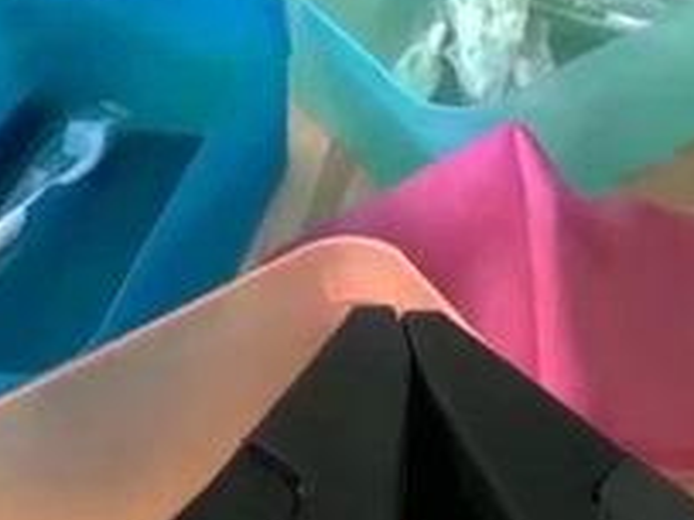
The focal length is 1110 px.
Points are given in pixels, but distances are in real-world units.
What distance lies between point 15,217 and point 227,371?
0.327 ft

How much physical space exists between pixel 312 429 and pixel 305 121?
0.365 m

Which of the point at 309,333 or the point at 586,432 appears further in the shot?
the point at 309,333

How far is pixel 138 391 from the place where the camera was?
0.932 ft

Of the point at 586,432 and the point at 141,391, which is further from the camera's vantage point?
the point at 141,391

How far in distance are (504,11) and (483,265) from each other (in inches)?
5.75

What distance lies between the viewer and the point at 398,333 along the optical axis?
3.92 inches

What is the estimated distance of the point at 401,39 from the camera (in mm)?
460

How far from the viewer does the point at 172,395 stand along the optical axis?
290mm

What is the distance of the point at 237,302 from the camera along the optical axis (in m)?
0.285

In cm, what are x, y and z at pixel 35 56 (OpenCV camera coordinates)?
(-12.6, -8.2, 43.7)

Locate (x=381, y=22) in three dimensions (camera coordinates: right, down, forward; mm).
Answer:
(14, -102, 468)

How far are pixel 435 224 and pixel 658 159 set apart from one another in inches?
4.35

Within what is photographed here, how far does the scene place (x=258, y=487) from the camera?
7.0 centimetres

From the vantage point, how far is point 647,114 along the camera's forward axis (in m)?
0.376

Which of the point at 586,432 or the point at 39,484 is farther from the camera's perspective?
the point at 39,484

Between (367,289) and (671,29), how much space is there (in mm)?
141

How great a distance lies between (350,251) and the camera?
0.291 meters

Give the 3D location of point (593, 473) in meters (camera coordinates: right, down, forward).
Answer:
(0.016, 0.014, 0.073)

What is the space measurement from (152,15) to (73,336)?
13.1 cm

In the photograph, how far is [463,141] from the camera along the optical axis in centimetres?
33.6
